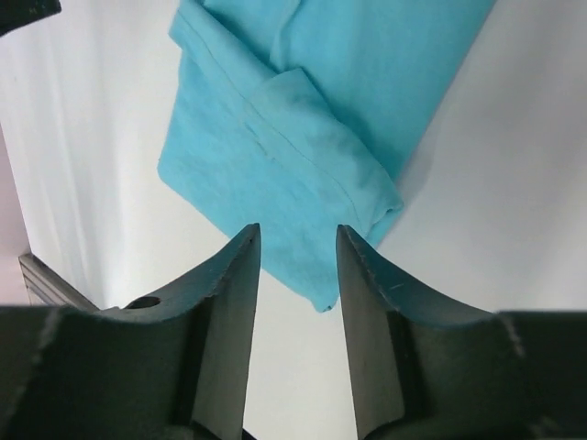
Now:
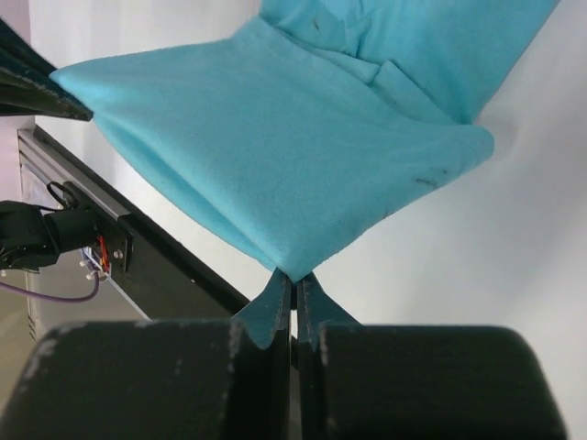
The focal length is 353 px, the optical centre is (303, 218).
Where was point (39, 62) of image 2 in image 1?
moved
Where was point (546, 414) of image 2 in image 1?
on the gripper
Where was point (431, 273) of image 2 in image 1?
out of view
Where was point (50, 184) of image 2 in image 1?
hidden
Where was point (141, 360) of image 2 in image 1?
on the gripper
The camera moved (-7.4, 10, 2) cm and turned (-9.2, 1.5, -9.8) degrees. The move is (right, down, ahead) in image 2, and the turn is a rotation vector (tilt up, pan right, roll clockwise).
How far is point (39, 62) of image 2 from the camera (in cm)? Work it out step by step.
In image 1: it moved, so can't triangulate
Depth ≈ 20.1 cm
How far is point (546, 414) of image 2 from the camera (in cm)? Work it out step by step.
In image 1: it moves with the camera, so can't triangulate
Depth ≈ 2.6 cm
